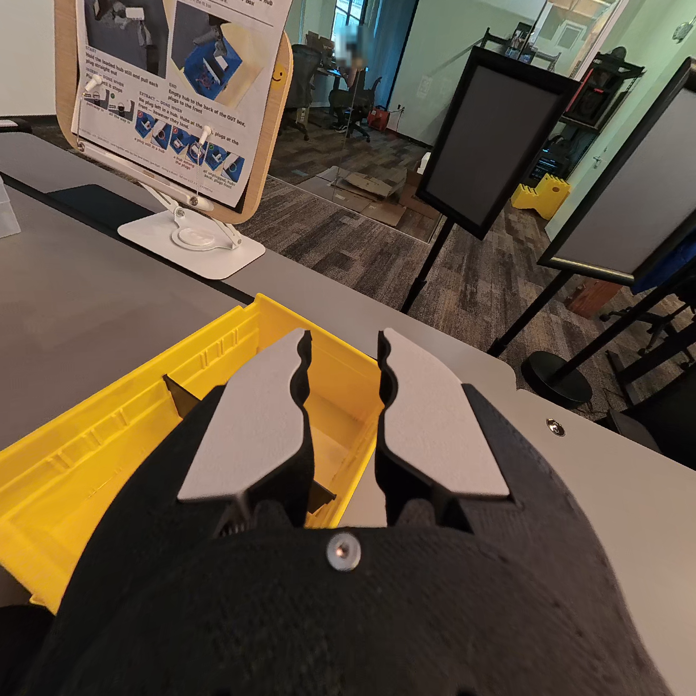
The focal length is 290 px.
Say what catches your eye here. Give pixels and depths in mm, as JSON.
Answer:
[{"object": "yellow bin", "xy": [113, 433], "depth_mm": 260}, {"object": "white stand", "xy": [195, 241], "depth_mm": 555}]

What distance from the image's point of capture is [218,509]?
6.1cm

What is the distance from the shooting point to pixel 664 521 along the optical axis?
45.6cm

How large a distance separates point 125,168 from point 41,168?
15.30 inches

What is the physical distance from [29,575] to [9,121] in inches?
133.47

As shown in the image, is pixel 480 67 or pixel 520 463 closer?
pixel 520 463

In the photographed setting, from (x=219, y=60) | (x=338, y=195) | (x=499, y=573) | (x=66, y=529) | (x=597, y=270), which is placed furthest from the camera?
(x=338, y=195)

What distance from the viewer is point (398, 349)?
11.1 centimetres

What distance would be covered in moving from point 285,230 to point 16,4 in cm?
228.3

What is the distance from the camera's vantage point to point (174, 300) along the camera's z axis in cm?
45.8

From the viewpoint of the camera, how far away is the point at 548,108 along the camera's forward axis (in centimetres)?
56.4

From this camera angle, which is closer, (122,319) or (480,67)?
(122,319)

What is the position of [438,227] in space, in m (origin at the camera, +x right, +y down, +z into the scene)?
(0.959, -1.281, 3.095)

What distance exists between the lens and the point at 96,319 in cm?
39.8

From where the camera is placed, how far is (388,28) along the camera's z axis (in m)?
4.906

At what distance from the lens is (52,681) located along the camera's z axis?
0.132ft

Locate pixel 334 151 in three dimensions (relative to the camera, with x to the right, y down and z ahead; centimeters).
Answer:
(-18.4, -272.5, 405.3)

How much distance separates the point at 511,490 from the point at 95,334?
0.487 meters
